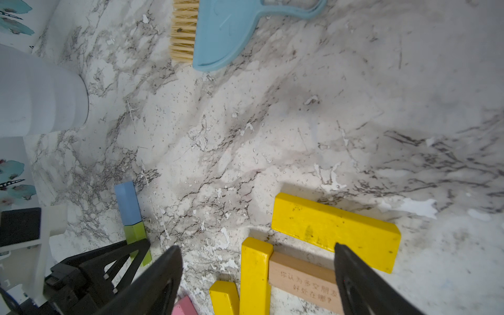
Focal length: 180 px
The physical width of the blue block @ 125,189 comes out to 3.0cm.
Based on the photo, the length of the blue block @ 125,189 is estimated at 6.0cm.
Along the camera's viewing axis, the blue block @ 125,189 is 26.3cm out.
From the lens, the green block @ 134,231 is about 26.4cm away.
